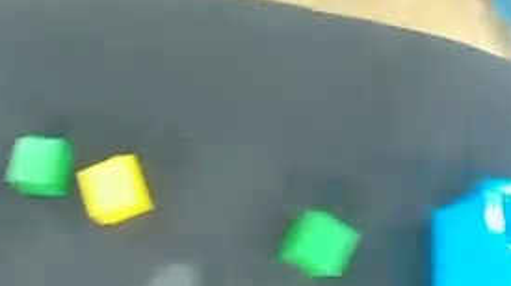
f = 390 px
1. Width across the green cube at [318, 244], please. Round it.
approximately 4 cm
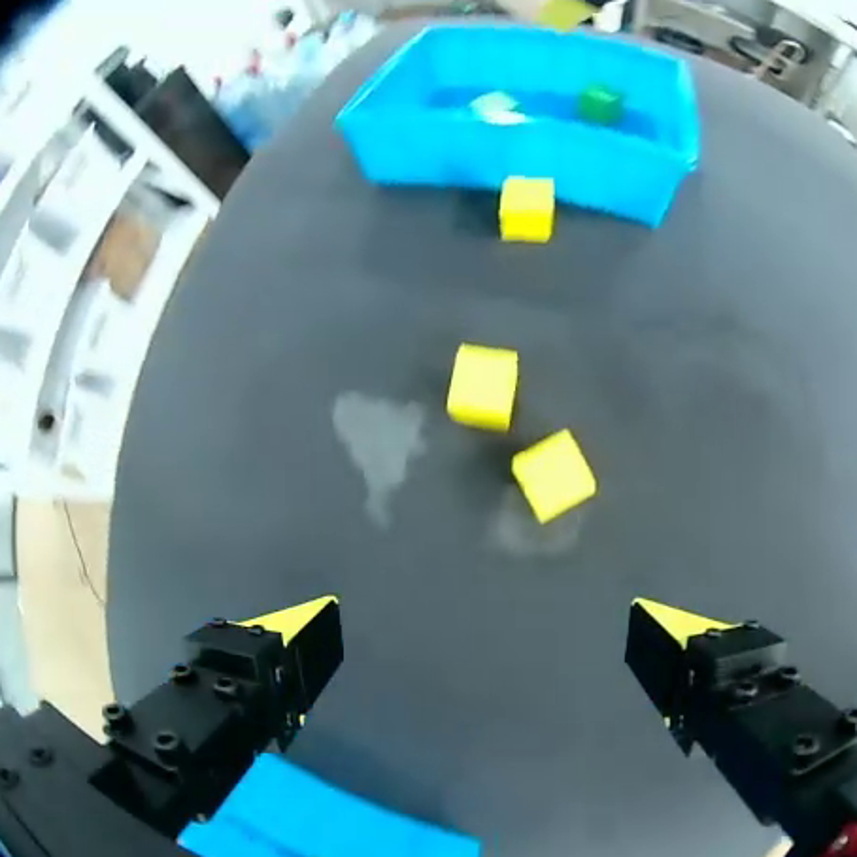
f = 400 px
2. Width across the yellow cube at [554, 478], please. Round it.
approximately 3 cm
